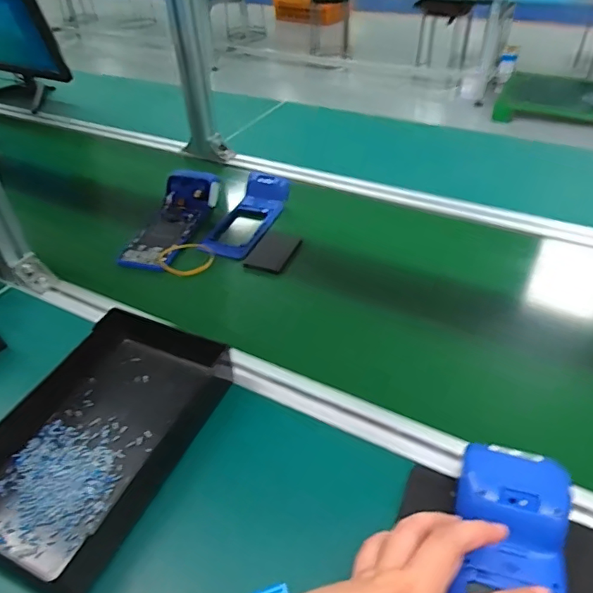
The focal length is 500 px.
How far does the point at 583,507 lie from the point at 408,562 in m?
0.214

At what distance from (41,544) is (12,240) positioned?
1.561ft

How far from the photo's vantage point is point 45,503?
45.5 cm

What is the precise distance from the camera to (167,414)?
51.0 cm

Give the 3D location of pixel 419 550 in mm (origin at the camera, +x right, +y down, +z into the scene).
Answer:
(82, 170, 338)

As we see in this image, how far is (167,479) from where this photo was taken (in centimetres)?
46.5

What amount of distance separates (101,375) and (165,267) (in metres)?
0.204

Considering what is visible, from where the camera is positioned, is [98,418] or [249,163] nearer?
[98,418]

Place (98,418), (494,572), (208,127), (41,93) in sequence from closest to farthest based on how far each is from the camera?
(494,572) < (98,418) < (208,127) < (41,93)

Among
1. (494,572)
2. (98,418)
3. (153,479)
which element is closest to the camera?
(494,572)

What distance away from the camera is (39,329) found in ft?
2.147

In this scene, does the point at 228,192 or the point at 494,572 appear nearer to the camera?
the point at 494,572

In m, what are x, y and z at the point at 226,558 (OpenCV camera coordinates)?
(-0.062, 0.231, 0.446)

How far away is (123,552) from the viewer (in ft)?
1.398

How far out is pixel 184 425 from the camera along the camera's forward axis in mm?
476

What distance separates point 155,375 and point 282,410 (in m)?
0.160

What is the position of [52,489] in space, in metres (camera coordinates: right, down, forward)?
(-0.224, 0.177, 0.463)

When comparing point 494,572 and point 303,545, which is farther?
point 303,545

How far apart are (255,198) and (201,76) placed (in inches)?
10.49

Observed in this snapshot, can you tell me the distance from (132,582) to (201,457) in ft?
0.372

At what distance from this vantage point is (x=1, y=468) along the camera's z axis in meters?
0.477

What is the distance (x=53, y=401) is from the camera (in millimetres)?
516

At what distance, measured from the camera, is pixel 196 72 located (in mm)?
913
